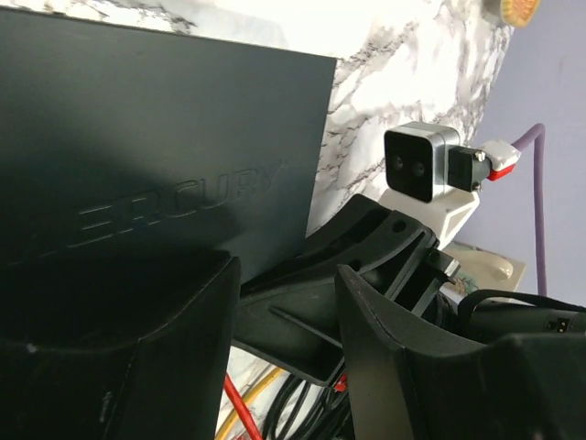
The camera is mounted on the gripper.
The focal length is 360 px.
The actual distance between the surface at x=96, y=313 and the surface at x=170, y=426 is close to 4.4 cm.
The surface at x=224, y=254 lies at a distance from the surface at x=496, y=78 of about 55.8 cm.
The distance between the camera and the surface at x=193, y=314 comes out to 9.9 cm.
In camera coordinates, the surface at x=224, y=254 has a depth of 14.6 cm.
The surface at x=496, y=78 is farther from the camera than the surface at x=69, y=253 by 43.9 cm.
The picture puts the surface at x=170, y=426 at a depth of 8.2 cm.
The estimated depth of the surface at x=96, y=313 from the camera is 10.6 cm.
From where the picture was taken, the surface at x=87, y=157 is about 8.7 cm away.
